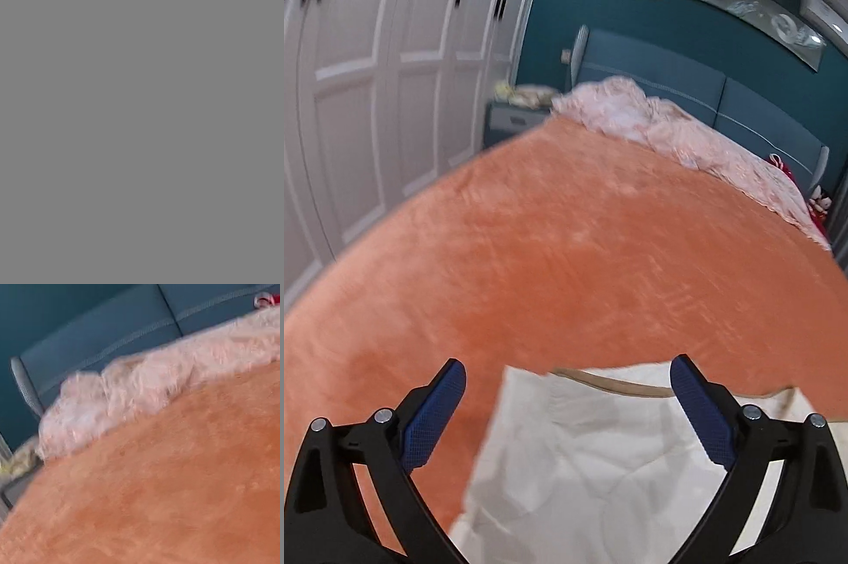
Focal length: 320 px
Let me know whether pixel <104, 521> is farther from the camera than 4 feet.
No

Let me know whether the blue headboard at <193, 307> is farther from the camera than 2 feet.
Yes

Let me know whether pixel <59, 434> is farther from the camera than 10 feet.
No

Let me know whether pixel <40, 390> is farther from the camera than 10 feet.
No

